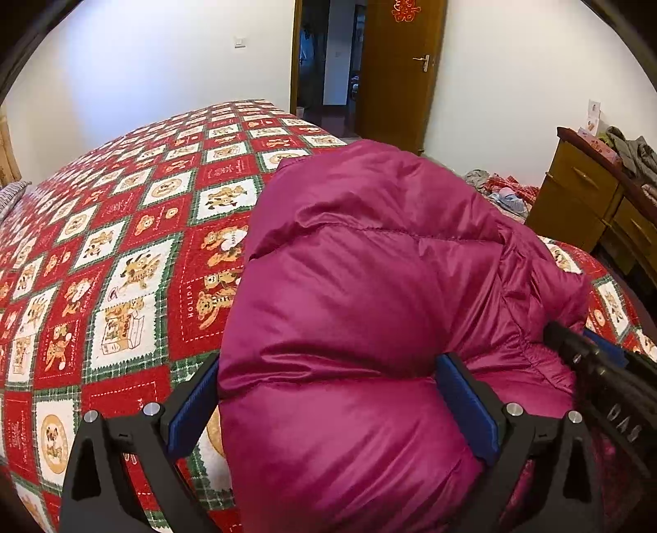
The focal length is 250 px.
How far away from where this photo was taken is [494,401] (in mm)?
69

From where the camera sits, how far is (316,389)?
87 mm

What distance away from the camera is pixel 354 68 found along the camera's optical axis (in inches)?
108.34

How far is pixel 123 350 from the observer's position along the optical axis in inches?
4.82

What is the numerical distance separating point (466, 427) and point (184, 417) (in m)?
0.100

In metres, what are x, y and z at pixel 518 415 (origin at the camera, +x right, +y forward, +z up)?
(0.064, 0.059, -0.045)

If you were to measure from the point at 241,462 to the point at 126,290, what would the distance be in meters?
0.164

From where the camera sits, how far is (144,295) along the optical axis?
153mm

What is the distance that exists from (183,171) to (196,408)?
1.150ft

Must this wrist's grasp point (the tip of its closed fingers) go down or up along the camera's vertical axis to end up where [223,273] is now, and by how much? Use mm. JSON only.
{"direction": "up", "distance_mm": 41}

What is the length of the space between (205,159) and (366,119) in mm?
2365

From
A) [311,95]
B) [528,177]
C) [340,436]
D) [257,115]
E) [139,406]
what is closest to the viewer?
[340,436]

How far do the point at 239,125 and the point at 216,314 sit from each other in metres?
0.512

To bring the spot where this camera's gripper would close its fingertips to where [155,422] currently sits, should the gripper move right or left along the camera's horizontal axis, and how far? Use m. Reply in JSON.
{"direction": "left", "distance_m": 0.056}

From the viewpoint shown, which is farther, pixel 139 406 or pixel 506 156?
pixel 506 156

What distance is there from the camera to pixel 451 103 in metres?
1.345

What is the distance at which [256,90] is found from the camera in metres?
1.508

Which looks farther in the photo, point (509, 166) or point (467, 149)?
point (467, 149)

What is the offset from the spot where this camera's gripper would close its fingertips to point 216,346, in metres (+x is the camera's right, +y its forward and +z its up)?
(-0.068, 0.007, -0.004)

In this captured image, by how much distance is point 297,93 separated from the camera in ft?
5.634

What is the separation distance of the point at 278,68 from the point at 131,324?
2184 mm

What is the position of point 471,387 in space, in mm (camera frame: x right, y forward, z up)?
(54, 80, -40)

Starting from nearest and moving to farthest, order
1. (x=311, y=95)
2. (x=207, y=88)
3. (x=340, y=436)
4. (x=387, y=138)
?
(x=340, y=436)
(x=207, y=88)
(x=387, y=138)
(x=311, y=95)

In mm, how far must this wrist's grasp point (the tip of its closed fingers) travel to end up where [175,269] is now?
138

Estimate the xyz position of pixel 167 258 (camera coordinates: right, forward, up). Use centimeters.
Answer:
(-13.8, 18.0, 2.0)

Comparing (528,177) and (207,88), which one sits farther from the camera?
(207,88)

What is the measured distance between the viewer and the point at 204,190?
25.8cm
